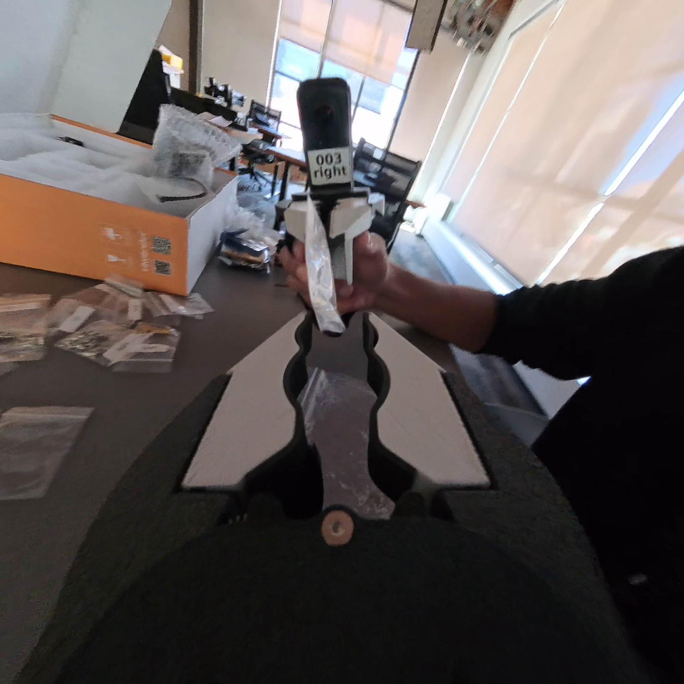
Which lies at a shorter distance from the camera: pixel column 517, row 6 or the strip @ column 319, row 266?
strip @ column 319, row 266
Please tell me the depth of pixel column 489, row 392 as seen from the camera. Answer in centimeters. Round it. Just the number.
183
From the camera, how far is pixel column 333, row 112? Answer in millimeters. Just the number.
242
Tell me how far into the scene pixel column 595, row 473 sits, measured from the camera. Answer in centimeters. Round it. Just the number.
28
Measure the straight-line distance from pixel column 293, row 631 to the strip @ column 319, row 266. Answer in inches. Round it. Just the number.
5
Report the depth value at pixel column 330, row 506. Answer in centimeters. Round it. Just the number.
19
